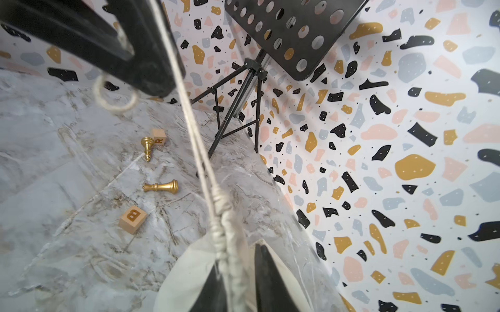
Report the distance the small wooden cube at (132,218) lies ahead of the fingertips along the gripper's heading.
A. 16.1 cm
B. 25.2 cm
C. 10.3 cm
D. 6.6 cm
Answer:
A
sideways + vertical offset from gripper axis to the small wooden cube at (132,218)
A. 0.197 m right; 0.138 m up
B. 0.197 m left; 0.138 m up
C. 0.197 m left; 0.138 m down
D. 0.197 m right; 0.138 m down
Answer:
C
